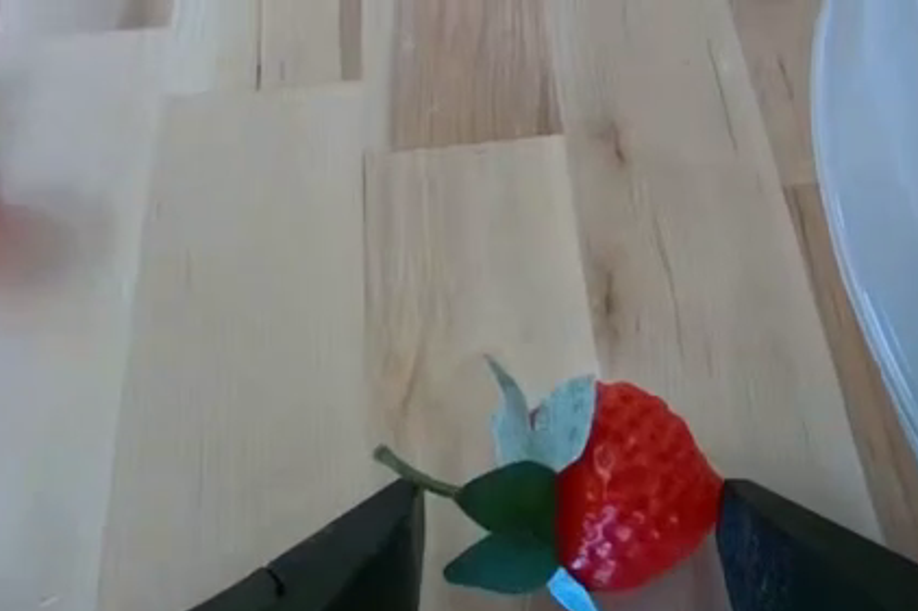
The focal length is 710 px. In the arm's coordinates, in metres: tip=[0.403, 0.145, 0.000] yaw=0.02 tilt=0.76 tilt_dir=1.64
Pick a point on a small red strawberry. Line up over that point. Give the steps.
Small red strawberry: at (594, 505)
Spot straight below the gripper: (586, 516)
Offset right in the picture ≈ 0.002 m
Offset up in the picture ≈ 0.000 m
Picture right, in the arm's axes = (cos(yaw), sin(yaw)) = (cos(0.02), sin(0.02)) = (1.000, 0.020)
Picture up, in the arm's axes = (-sin(yaw), cos(yaw)) = (-0.020, 1.000)
Move = offset right × picture right + offset up × picture up = 0.002 × (1.000, 0.020) + 0.000 × (-0.020, 1.000) = (0.002, 0.000) m
Target = tip + move = (0.403, 0.145) + (0.002, 0.000) = (0.405, 0.145) m
Distance to move = √(0.002² + 0.000²) = 0.002 m
Lined up already (within 0.02 m)? 0.002 < 0.02, so yes
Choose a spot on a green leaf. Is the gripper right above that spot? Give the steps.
Green leaf: at (507, 564)
Spot straight below the gripper: (586, 516)
Offset right in the picture ≈ -0.012 m
Offset up in the picture ≈ -0.007 m
Picture right, in the arm's axes = (cos(yaw), sin(yaw)) = (cos(0.02), sin(0.02)) = (1.000, 0.020)
Picture up, in the arm's axes = (-sin(yaw), cos(yaw)) = (-0.020, 1.000)
Move = offset right × picture right + offset up × picture up = -0.012 × (1.000, 0.020) + (-0.007) × (-0.020, 1.000) = (-0.012, -0.007) m
Target = tip + move = (0.403, 0.145) + (-0.012, -0.007) = (0.391, 0.138) m
Distance to move = √((-0.012)² + (-0.007)²) = 0.014 m
Lined up (within 0.02 m)? 0.014 < 0.02, so yes
